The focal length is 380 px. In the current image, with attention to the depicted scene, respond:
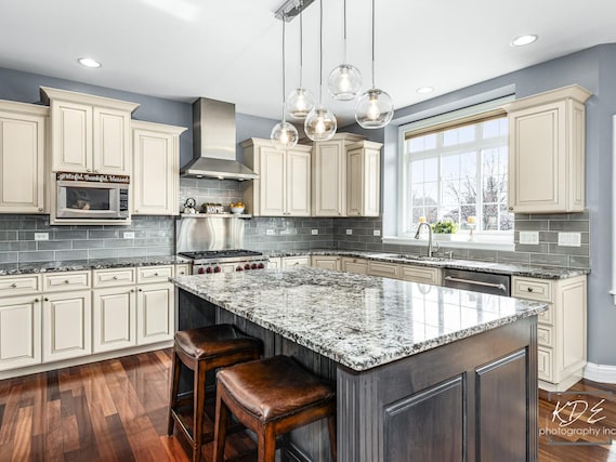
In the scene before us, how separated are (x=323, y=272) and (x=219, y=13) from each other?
1.99 meters

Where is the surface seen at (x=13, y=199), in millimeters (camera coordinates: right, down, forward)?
(-2596, -277, 3221)

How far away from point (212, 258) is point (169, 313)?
711mm

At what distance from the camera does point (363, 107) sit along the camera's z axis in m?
2.09

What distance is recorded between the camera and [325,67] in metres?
3.56

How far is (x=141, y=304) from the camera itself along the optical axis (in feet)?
12.0

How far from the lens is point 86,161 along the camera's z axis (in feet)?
11.5

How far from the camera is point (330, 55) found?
130 inches

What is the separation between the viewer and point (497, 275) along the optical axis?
3205mm

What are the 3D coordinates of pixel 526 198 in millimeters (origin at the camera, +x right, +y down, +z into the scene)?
(1895, -282, 3338)

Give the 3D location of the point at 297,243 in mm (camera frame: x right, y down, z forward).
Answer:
(-164, 191, 5541)

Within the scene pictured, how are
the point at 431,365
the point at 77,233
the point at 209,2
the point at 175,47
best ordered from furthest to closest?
the point at 77,233
the point at 175,47
the point at 209,2
the point at 431,365

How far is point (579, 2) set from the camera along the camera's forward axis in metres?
2.56

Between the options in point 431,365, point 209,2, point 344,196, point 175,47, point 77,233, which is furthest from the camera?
point 344,196

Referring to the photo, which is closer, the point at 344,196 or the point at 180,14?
the point at 180,14

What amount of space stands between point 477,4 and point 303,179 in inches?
118

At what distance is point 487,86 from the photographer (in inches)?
154

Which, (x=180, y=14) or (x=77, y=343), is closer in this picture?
(x=180, y=14)

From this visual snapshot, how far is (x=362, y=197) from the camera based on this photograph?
4951mm

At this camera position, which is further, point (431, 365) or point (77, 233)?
point (77, 233)

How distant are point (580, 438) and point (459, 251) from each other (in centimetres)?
216

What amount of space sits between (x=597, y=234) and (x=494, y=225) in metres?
1.09

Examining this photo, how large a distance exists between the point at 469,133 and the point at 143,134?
12.0 feet
